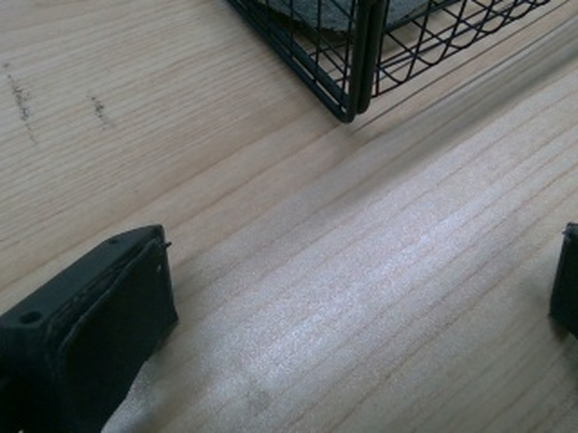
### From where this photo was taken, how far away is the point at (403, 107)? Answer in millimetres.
124 millimetres, roughly.

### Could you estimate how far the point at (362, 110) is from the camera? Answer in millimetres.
107 millimetres, roughly.

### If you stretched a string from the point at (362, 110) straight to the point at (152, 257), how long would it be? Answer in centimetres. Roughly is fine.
approx 7 centimetres

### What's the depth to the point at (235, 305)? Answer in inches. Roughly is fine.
Approximately 4 inches.

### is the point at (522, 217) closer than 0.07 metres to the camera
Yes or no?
No.

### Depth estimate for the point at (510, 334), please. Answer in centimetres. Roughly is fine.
Approximately 9 centimetres.

